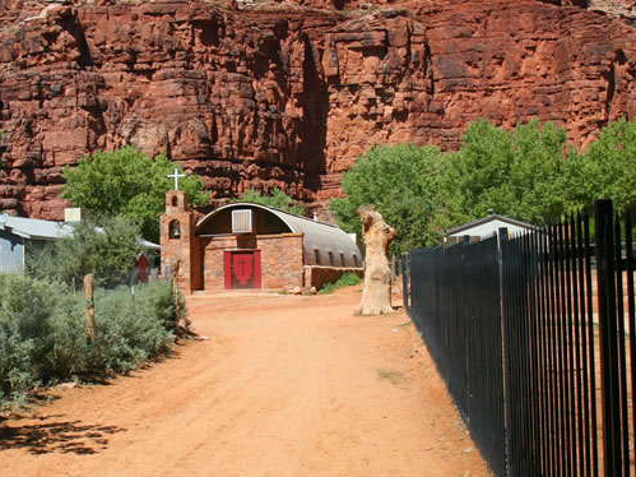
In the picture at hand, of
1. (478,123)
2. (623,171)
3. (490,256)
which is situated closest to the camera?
(490,256)

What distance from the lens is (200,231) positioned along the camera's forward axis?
4133 cm

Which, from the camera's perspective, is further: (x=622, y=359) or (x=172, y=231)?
(x=172, y=231)

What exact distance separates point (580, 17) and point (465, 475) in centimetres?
8027

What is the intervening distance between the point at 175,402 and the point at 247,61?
63586 mm

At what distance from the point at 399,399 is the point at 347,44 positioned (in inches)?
2720

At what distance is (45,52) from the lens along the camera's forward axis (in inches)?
2653

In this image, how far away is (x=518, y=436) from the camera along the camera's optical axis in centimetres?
535

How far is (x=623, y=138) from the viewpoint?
57.1 meters

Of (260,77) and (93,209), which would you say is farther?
(260,77)

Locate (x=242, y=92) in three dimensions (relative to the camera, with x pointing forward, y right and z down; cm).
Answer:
(6986, -684, -1321)

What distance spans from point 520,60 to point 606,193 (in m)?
33.0

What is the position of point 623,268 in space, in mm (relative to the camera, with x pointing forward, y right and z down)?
(2993, 1123, 110)

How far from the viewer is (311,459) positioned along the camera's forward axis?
756 centimetres

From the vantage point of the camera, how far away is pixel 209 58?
227ft

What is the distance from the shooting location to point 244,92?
6987 centimetres

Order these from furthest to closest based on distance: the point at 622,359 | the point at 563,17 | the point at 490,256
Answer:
the point at 563,17 → the point at 490,256 → the point at 622,359

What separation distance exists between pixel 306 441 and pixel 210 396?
3084mm

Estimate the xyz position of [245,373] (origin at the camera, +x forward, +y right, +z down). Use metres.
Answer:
(13.09, -1.24, 2.28)

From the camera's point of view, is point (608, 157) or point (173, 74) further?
point (173, 74)

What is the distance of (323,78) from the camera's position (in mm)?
77157

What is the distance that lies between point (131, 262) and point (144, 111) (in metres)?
38.1

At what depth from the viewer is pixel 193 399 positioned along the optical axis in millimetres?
10765
